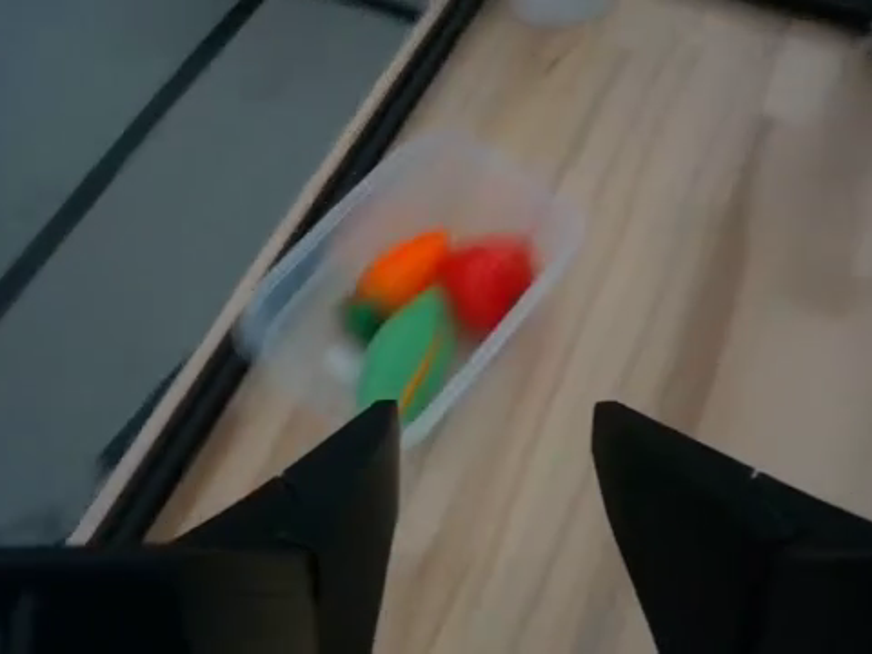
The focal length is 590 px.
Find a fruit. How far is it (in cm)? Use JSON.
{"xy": [489, 269], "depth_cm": 35.0}
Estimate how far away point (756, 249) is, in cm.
41.0
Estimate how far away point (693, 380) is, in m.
0.375
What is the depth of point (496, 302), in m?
0.352
